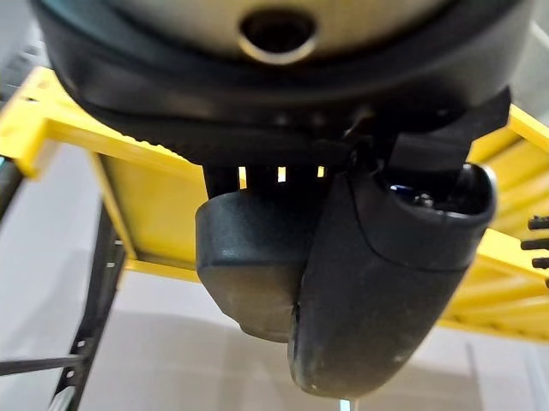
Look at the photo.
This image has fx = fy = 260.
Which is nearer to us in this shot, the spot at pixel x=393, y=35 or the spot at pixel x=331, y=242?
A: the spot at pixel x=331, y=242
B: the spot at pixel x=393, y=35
B
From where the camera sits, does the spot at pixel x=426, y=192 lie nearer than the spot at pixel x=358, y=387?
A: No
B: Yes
B
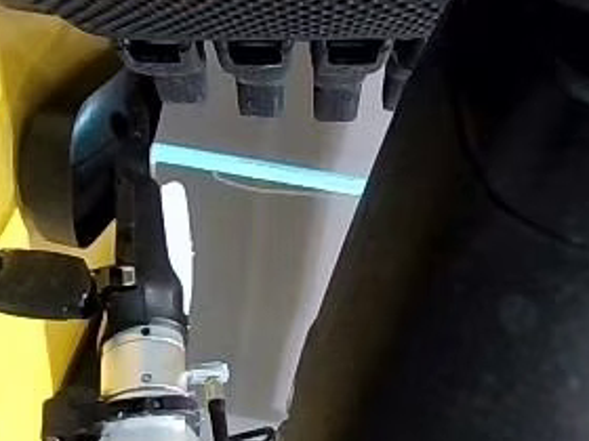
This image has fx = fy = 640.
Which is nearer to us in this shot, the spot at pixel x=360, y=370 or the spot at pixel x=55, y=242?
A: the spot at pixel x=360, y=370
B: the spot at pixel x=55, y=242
A
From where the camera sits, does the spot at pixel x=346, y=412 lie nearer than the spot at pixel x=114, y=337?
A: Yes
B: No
A
